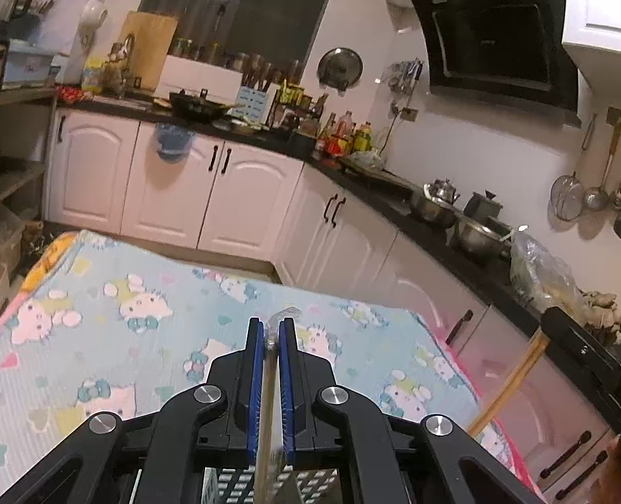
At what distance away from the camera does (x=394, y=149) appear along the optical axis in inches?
74.02

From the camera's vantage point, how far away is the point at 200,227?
5.276ft

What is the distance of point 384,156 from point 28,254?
1922mm

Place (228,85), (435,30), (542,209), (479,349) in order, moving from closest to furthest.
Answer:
(479,349) → (542,209) → (435,30) → (228,85)

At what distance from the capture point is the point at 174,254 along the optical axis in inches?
63.30

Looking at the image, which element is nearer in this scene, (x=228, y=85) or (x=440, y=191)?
(x=440, y=191)

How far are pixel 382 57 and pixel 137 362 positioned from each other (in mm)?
2313

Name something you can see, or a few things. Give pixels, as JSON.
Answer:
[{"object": "chopstick", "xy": [265, 474]}]

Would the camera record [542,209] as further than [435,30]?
No

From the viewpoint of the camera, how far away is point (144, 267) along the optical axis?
530 millimetres

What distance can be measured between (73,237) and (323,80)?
6.240 feet

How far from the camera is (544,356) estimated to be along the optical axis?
49.5 centimetres

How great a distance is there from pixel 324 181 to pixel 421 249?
0.68m

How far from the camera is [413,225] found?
0.90 metres

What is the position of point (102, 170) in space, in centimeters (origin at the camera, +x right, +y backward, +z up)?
(-94.1, -129.0, 37.6)

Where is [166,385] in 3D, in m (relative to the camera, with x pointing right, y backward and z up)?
(-0.162, -0.339, -0.156)

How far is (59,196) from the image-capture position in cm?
125.3

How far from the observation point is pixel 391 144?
1.91 meters
